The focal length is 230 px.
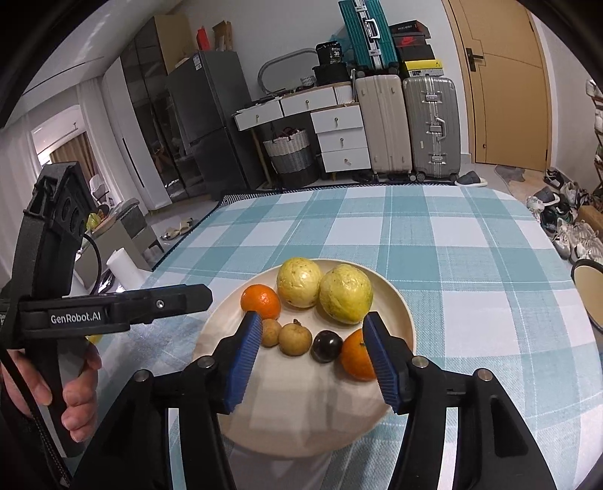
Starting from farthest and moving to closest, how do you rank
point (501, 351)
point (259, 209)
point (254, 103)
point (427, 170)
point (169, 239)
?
point (169, 239) → point (254, 103) → point (427, 170) → point (259, 209) → point (501, 351)

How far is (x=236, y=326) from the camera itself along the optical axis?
0.758 feet

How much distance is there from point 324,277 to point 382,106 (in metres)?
1.446

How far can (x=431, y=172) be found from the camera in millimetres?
1323

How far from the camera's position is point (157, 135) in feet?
6.044

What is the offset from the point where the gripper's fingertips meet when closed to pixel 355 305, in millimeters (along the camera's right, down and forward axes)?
(34, 0, 53)

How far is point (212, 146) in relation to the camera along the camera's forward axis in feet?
5.596

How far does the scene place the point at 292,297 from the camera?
213mm

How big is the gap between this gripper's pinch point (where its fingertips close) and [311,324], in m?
0.090

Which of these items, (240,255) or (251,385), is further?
(240,255)

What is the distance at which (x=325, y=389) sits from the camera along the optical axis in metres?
0.163

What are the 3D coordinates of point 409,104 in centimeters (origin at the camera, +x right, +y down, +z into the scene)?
(60.4, -96.9, 110.5)

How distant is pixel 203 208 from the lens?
2.070 m

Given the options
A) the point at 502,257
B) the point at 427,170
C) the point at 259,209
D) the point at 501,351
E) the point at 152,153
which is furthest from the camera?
the point at 152,153

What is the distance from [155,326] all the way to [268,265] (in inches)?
7.66

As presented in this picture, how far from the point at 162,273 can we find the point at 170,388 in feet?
1.315

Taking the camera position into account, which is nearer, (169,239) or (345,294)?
(345,294)

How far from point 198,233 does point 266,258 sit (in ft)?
0.815

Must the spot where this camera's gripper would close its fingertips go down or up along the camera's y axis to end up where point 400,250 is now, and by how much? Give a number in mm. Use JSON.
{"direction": "up", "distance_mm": 50}

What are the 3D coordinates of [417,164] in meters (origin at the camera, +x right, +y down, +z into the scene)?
(0.706, -0.647, 1.352)

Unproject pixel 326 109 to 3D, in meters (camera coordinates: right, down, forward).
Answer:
(0.092, -1.022, 1.321)

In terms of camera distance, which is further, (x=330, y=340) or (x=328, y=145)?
(x=328, y=145)

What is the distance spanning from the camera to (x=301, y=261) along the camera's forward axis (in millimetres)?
220

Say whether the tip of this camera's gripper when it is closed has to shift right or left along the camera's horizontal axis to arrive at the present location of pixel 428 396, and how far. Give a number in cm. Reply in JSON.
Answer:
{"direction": "right", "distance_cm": 3.6}

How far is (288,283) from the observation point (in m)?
0.212

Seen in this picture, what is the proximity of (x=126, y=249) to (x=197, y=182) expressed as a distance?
1503mm

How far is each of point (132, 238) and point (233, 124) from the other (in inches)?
47.38
